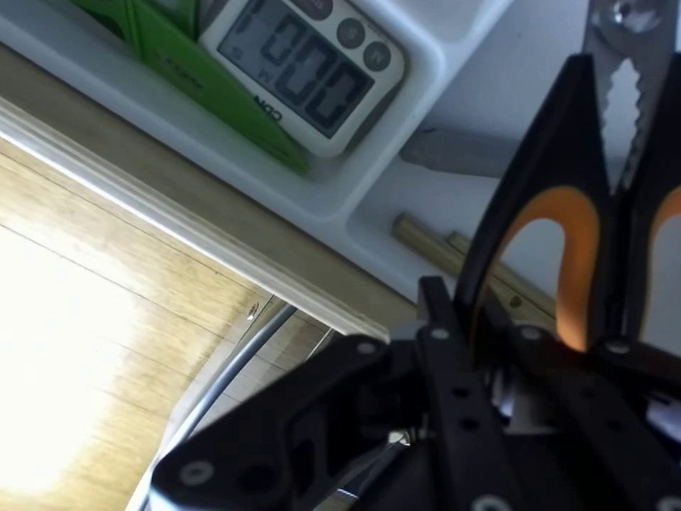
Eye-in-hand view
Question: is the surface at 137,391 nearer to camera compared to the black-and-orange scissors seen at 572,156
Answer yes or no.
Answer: no

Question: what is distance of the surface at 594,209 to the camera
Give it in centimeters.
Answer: 14.8 centimeters

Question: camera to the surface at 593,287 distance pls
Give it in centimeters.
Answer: 15.9 centimeters

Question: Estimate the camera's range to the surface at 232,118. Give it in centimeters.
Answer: 24.3 centimeters

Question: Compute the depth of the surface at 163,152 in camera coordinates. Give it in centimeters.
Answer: 21.2 centimeters

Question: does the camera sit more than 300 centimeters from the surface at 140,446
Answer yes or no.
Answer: no

